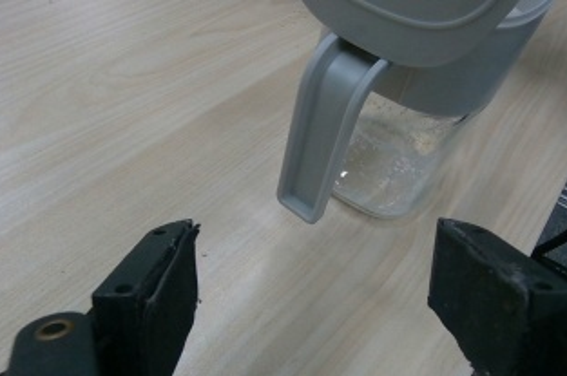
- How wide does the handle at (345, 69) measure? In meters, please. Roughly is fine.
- Roughly 0.02 meters.
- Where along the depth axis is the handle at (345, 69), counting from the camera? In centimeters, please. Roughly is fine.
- 13 centimeters, roughly.
